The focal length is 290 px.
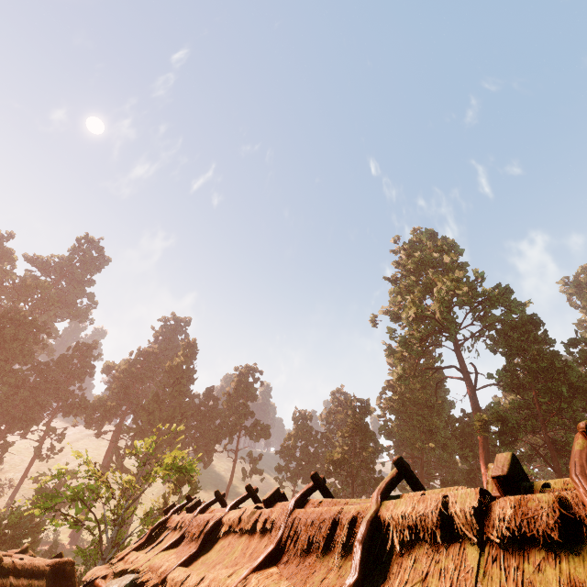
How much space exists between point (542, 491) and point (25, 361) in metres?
62.5

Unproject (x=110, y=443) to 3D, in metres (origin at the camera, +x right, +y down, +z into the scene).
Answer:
(-32.81, 26.89, 52.62)

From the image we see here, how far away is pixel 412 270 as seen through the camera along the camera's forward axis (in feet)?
157

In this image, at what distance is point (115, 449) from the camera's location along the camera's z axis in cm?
4519

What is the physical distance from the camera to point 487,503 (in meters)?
2.66

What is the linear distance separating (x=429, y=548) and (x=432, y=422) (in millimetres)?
44539

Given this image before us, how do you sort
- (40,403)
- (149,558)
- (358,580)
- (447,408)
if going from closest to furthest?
(358,580) < (149,558) < (447,408) < (40,403)

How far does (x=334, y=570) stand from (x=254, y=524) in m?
2.50

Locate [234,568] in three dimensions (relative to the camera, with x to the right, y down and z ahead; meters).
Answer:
(-0.82, 3.79, 4.05)

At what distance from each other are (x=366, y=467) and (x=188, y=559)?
135 feet

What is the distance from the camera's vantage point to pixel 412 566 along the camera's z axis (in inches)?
99.1

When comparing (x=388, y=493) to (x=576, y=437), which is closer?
(x=576, y=437)

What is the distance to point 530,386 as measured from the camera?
31.7 m

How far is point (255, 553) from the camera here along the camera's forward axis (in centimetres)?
421

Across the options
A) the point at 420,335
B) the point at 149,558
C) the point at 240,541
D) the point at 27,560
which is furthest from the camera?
the point at 420,335

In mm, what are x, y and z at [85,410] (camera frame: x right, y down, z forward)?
(-33422, 18814, 47219)

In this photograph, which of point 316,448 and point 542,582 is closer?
point 542,582

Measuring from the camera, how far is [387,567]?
2.66 metres

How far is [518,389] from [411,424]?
15.9 m

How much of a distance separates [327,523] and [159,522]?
271 inches

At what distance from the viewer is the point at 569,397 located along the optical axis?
2695 cm

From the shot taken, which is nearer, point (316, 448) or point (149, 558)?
point (149, 558)

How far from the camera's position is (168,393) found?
181ft
